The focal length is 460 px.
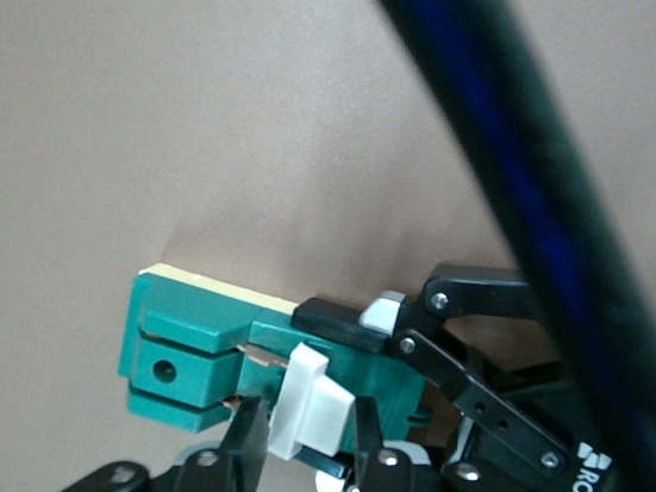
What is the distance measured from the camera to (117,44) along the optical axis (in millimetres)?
187

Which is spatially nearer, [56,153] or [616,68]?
[616,68]

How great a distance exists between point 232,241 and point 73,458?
5.45 inches

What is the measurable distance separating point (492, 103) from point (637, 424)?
0.110 metres

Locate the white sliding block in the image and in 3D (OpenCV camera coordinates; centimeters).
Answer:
[311, 405], at (-0.6, 5.4, 15.3)

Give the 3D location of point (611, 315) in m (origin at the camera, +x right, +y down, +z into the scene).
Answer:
(0.094, 0.023, 0.149)

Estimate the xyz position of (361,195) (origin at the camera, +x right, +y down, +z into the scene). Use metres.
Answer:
(0.013, -0.020, 0.183)

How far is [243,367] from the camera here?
0.551 feet

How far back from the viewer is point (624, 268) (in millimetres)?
168

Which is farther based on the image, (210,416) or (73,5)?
(73,5)

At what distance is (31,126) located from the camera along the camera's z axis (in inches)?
7.77

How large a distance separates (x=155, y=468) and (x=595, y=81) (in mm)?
249

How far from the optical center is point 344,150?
0.181 meters

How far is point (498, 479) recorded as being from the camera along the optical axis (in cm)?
10.4

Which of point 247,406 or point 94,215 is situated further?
point 94,215

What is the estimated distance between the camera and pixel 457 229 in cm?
18.0

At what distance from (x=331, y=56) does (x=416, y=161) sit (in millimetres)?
51

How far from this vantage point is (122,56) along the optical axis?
7.38 inches
